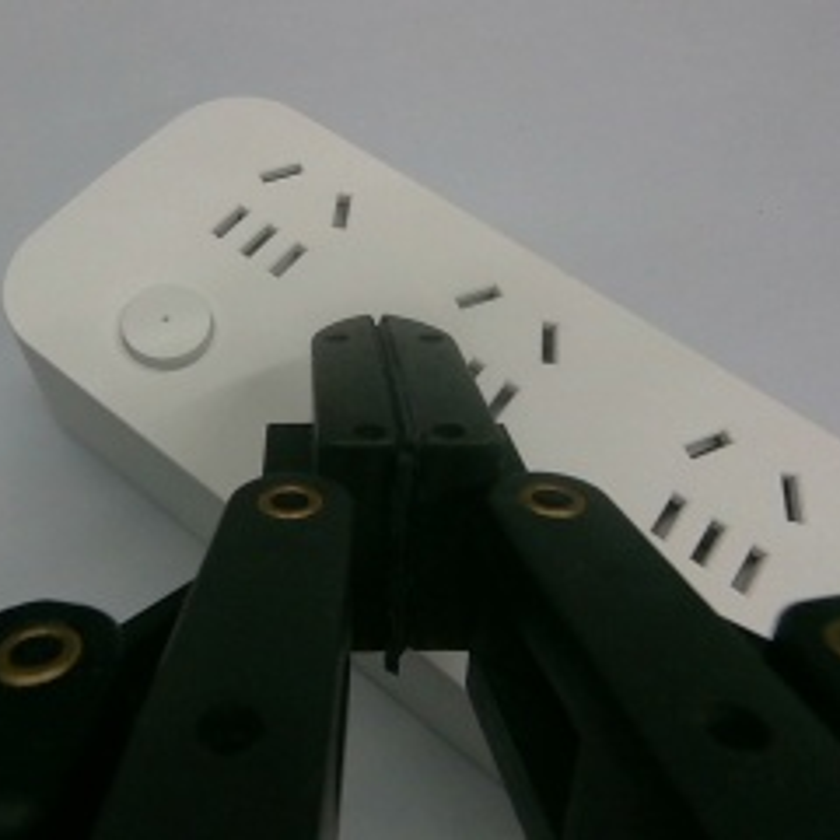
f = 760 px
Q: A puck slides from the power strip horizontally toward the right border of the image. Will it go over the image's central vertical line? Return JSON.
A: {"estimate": "yes"}
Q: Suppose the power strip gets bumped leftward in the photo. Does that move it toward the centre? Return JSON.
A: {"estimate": "no"}
